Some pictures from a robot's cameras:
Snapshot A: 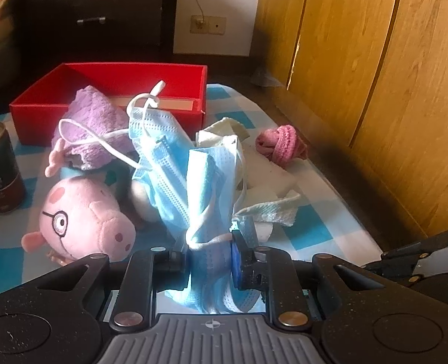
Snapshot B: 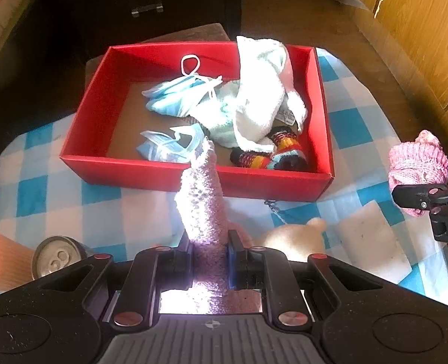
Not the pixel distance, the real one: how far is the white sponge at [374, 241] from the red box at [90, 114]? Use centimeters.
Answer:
~35.6 cm
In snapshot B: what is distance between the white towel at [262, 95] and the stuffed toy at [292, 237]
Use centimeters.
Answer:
~17.3 cm
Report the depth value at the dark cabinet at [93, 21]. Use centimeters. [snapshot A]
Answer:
~68.2 cm
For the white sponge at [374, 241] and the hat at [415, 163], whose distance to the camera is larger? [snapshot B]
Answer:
the white sponge
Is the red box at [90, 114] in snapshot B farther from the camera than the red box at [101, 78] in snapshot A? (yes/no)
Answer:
no
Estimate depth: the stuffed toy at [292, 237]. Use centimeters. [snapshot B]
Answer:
~23.2 cm
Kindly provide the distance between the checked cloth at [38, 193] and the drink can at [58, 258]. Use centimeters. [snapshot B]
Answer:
~17.3 cm
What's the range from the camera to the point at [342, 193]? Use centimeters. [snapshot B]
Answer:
~30.7 cm
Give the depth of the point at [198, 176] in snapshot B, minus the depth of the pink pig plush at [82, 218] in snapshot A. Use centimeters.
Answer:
-5.3 cm
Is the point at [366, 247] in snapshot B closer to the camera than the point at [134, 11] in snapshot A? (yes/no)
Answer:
yes
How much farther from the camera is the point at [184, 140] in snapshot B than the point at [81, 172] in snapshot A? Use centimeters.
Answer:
9.3 cm
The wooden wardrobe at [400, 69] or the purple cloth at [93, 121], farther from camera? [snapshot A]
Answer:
the wooden wardrobe
